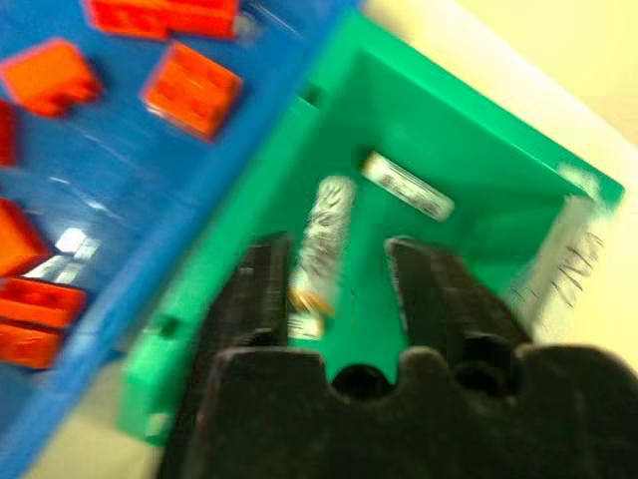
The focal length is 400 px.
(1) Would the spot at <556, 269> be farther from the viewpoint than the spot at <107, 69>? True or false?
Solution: False.
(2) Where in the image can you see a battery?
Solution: <321, 239>
